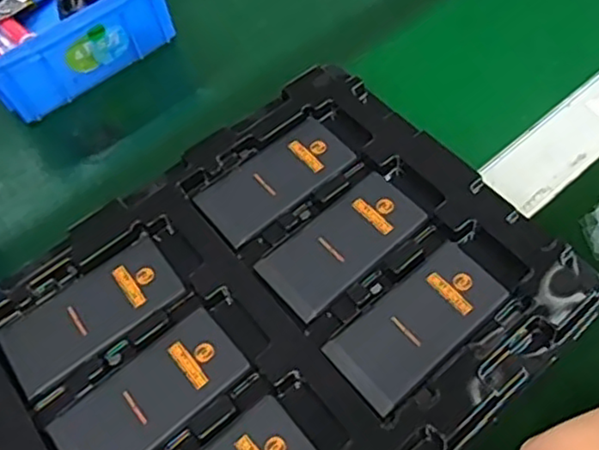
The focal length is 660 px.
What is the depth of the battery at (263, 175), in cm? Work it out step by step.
Endpoints: (214, 226), (336, 136)
Real size ~ 8.8 cm
Apparent size = sqrt((336 - 214)**2 + (226 - 136)**2) = 152 px
Depth = focal length * real size / apparent size = 660 * 8.8 / 152 = 38.2 cm
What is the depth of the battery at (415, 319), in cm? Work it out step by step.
Endpoints: (351, 385), (477, 265)
Real size ~ 8.7 cm
Apparent size = sqrt((477 - 351)**2 + (385 - 265)**2) = 174 px
Depth = focal length * real size / apparent size = 660 * 8.7 / 174 = 33.0 cm
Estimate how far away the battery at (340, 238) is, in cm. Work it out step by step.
Endpoints: (279, 296), (400, 191)
Real size ~ 8.7 cm
Apparent size = sqrt((400 - 279)**2 + (296 - 191)**2) = 160 px
Depth = focal length * real size / apparent size = 660 * 8.7 / 160 = 35.9 cm
